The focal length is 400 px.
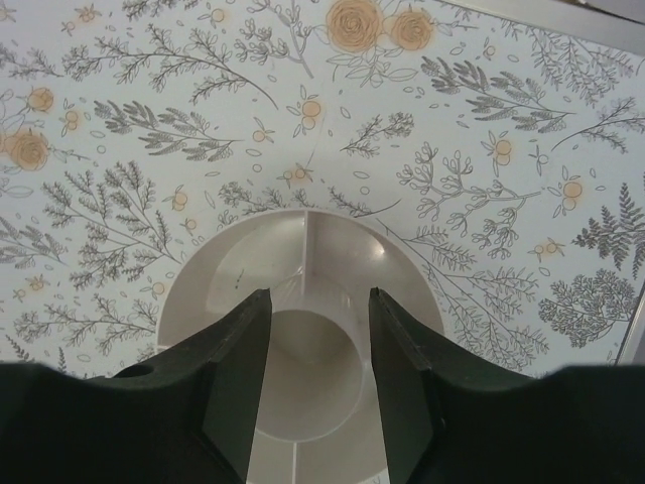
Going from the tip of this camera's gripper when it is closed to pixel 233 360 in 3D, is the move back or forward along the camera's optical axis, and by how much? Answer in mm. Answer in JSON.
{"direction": "back", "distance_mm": 60}

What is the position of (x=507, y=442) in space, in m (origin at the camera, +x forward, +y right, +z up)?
(0.045, 0.021, -0.023)

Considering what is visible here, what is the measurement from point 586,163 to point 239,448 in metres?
0.295

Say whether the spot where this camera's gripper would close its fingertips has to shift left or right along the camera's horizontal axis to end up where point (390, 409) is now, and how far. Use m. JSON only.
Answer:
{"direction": "right", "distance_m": 0.019}

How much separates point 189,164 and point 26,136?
4.94 inches

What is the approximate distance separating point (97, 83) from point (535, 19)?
0.317 m

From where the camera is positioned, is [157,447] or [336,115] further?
[336,115]

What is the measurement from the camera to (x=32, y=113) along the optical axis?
289 millimetres

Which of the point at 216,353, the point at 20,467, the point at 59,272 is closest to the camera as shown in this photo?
the point at 20,467

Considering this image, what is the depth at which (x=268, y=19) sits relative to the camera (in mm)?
278

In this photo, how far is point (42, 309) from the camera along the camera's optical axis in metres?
0.301

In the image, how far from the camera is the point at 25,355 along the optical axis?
304 mm

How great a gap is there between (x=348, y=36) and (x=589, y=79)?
17.0cm

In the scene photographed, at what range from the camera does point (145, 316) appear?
11.75 inches

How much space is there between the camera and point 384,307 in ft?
0.399

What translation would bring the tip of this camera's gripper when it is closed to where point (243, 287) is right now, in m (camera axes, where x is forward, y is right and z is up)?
(0.128, -0.054, -0.010)

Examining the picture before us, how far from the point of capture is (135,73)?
11.19 inches

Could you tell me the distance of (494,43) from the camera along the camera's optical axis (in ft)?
0.896

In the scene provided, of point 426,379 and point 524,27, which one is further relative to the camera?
point 524,27

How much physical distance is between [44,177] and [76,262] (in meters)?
0.067

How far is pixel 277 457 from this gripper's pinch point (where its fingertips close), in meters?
0.114

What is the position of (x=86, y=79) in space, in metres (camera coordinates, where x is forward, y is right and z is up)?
(0.286, -0.173, 0.122)

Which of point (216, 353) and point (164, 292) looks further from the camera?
point (164, 292)

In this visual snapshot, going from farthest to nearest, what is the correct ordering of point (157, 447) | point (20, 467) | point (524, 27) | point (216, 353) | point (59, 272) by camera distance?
point (59, 272)
point (524, 27)
point (216, 353)
point (157, 447)
point (20, 467)

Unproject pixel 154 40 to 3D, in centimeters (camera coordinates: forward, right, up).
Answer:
(28.2, -12.1, 14.8)

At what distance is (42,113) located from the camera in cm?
28.9

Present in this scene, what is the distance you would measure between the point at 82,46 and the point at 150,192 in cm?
11.5
